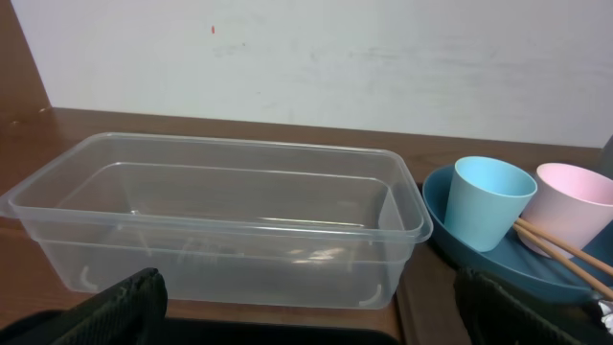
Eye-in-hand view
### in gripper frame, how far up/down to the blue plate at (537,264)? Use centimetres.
Go 16 centimetres down.

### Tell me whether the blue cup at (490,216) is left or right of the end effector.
Right!

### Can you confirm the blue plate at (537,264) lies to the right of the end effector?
yes

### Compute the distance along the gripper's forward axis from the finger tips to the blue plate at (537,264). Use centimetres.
The blue plate at (537,264) is 18 centimetres ahead.

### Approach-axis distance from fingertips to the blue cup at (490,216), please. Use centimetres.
Close to 18 centimetres.

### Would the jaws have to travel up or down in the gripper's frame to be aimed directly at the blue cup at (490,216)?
Move the gripper down.

